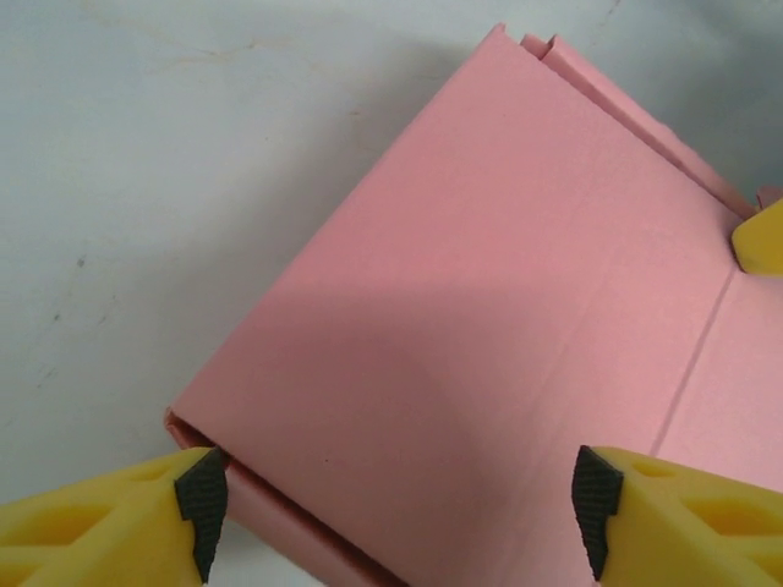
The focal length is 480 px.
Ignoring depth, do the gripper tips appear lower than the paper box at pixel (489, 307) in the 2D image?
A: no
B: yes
B
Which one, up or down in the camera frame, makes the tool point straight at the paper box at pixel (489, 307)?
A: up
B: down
A
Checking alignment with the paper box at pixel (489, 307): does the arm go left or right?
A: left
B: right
B
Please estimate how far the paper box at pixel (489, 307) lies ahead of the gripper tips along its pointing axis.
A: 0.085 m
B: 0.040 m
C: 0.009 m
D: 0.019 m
B
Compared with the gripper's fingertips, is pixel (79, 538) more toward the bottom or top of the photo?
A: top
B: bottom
B
